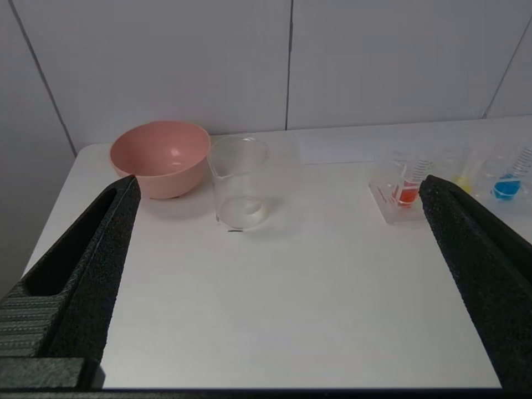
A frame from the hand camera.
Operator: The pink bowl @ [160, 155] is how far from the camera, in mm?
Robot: Approximately 583 mm.
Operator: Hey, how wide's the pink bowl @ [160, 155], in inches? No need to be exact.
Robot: Approximately 5 in.
